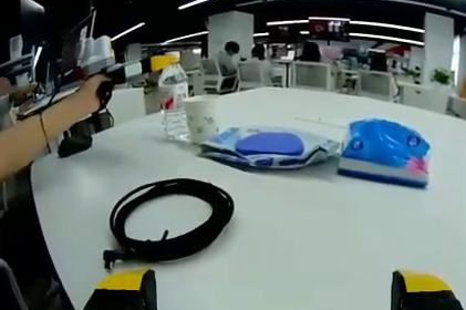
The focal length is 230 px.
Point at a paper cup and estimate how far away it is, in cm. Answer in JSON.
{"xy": [199, 107], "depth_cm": 39.1}
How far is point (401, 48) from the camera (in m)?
4.467
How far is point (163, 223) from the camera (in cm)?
22.3
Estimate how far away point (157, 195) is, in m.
0.264
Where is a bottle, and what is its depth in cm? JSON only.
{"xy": [173, 83], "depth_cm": 41.0}
